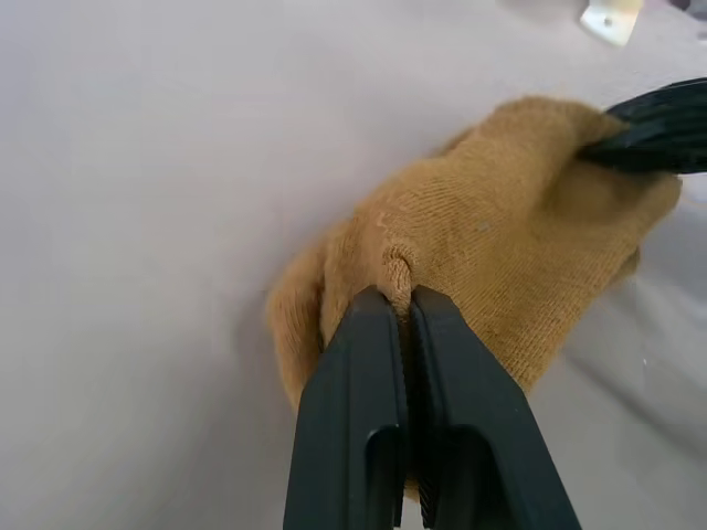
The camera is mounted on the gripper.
Looking through the camera, the spot at column 686, row 303 is about 17.6 cm away.
The range offset of the spot at column 538, row 113 beyond the spot at column 405, row 316 is 7.7 cm.
Of the spot at column 164, row 262 and the spot at column 647, row 301, the one sitting further away is the spot at column 647, row 301.
